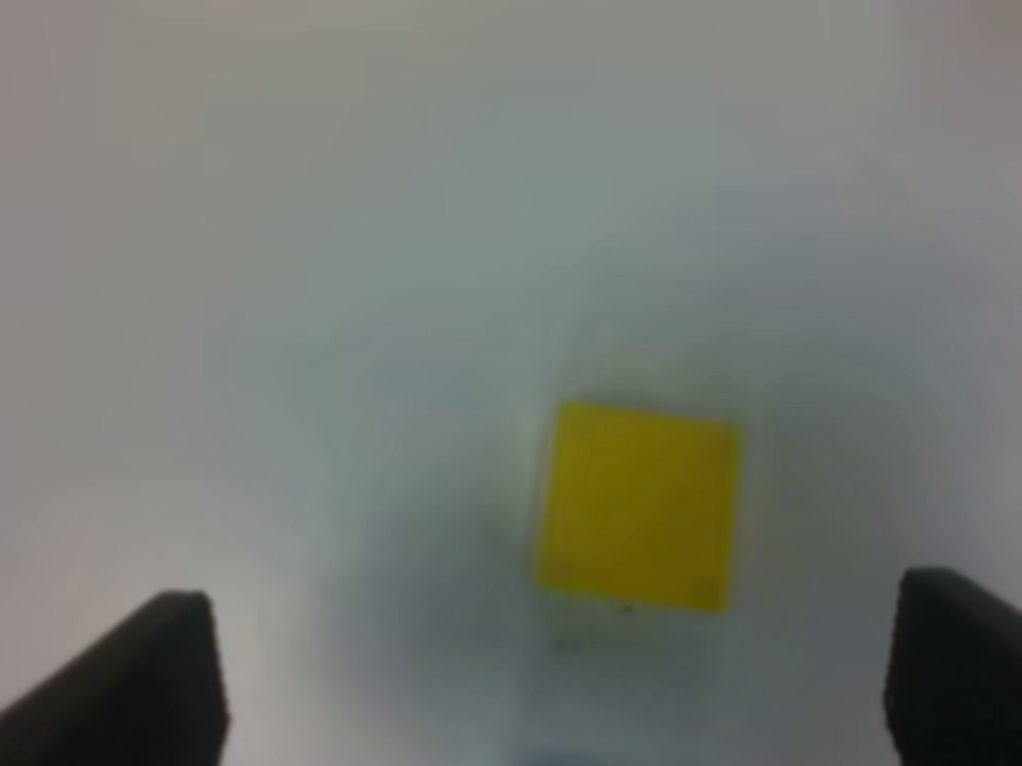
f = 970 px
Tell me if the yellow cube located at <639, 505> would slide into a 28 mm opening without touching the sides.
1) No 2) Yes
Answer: 1
